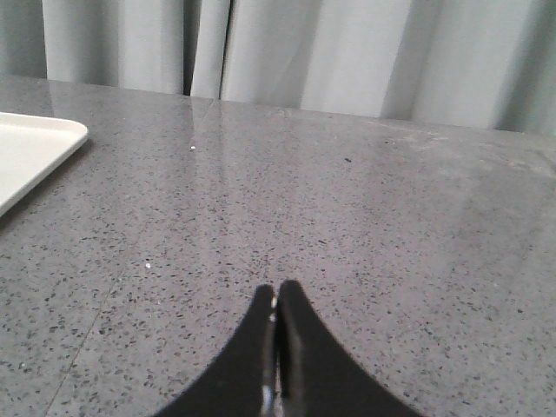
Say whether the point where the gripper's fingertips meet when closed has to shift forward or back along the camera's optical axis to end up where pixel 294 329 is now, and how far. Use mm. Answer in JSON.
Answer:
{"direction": "back", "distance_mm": 29}

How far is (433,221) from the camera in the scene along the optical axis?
35.1 centimetres

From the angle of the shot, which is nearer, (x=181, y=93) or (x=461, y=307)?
(x=461, y=307)

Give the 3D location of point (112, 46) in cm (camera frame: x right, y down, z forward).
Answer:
(-23.1, -21.6, 61.2)

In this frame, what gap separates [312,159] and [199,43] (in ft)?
0.85

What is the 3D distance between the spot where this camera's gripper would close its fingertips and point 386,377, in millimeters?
113

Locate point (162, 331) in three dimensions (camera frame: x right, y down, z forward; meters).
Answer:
(-0.056, 0.065, 0.212)

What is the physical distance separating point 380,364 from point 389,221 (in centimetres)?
15.1

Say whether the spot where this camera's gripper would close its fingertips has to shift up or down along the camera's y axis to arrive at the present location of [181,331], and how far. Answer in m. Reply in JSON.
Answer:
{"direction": "down", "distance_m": 0.034}

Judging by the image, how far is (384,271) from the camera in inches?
11.00

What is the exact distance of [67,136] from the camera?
16.06 inches

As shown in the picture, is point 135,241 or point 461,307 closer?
point 461,307

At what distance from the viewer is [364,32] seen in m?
0.59

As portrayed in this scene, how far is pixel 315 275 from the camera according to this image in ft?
0.88

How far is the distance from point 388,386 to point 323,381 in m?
0.15

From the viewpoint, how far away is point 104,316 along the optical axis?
0.22 m

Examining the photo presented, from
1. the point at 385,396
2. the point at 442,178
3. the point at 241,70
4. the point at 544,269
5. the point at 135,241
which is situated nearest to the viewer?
the point at 385,396

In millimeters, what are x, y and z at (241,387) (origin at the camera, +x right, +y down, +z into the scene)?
(-5, 30, 68)

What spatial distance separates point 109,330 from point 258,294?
135 millimetres

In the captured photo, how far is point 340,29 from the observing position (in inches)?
23.77

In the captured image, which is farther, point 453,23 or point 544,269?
point 453,23

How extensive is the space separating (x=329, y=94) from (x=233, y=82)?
0.480 ft

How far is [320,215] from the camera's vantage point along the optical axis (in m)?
0.34

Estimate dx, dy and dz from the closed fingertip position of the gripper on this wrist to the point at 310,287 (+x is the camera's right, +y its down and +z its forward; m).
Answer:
(0.018, 0.021, 0.139)

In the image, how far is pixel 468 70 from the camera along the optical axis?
0.63m

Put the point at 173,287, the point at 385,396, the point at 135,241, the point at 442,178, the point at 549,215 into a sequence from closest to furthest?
the point at 385,396
the point at 173,287
the point at 135,241
the point at 549,215
the point at 442,178

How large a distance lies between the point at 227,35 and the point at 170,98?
0.12 m
